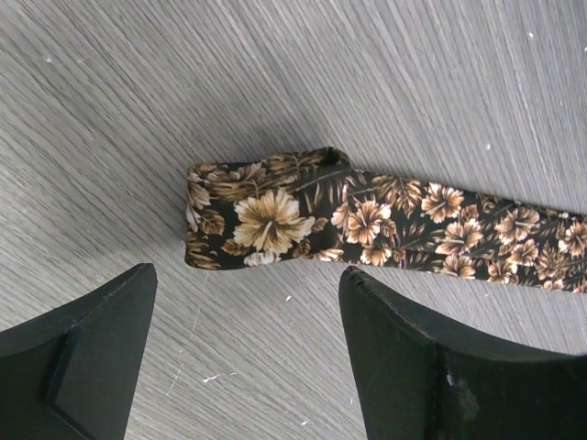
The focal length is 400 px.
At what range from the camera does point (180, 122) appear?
5.69 inches

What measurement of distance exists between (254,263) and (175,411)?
10.4 cm

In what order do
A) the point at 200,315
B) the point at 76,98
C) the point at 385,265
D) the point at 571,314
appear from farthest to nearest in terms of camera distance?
the point at 571,314, the point at 385,265, the point at 200,315, the point at 76,98

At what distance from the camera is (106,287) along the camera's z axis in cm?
11.0

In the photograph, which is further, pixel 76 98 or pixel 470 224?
pixel 470 224

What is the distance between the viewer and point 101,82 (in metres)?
0.128

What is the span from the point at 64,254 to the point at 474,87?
0.648 feet

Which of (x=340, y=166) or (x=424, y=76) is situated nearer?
(x=340, y=166)

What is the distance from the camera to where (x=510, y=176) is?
234 mm

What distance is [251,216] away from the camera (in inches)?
5.47

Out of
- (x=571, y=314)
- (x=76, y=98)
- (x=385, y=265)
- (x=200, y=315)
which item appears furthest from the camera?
(x=571, y=314)

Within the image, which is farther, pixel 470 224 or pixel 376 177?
pixel 470 224

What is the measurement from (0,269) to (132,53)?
92 mm

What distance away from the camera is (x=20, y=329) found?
0.259ft

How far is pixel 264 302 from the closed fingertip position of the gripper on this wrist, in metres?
0.050

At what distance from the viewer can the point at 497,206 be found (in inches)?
8.84

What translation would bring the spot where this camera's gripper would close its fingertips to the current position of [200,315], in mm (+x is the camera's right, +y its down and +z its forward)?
(-24, 24, 32)

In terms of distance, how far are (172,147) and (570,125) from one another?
0.727ft

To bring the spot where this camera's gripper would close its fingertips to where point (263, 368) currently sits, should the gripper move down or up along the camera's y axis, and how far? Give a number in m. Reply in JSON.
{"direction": "down", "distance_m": 0.059}

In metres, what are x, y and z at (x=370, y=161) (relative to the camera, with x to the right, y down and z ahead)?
(0.035, -0.027, 0.189)

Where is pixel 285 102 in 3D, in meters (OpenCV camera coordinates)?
(-0.003, -0.047, 0.160)

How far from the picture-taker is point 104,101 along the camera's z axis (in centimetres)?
13.1

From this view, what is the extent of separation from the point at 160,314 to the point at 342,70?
5.12 inches

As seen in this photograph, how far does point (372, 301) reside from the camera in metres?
0.111

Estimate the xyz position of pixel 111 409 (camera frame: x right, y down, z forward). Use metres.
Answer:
(-0.048, 0.050, 0.099)

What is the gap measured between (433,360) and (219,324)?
12.8 centimetres

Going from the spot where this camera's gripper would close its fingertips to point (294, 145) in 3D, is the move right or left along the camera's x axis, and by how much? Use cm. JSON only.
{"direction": "right", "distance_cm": 1.9}
